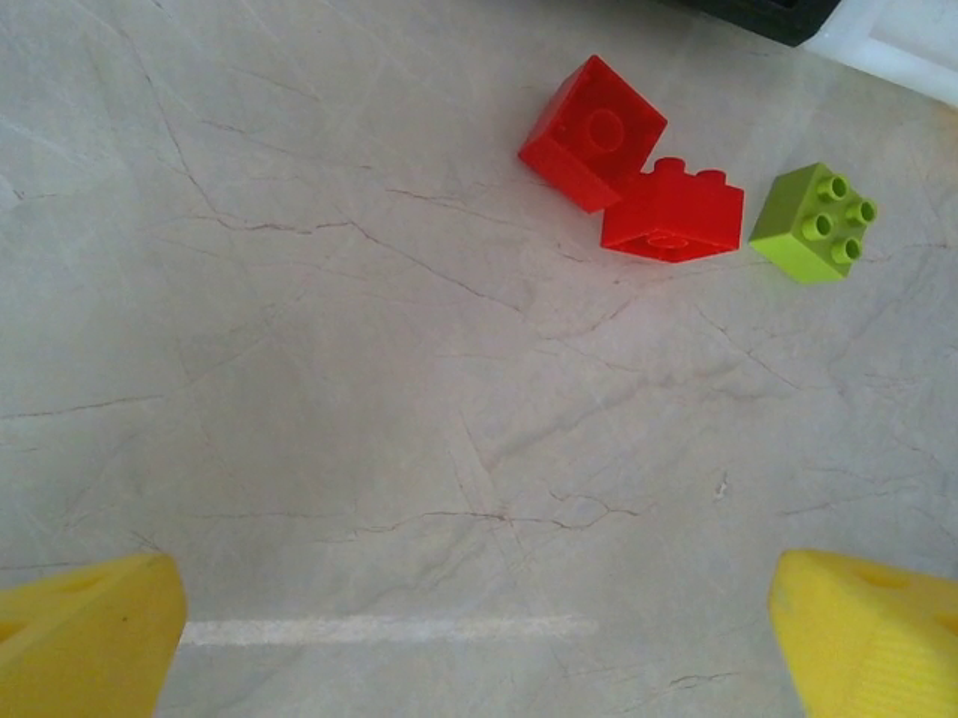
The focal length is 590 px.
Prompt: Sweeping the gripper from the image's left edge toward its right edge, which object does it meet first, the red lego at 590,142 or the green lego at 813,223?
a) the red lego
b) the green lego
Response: a

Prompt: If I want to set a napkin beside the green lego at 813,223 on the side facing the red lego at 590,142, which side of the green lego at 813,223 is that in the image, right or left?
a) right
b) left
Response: b

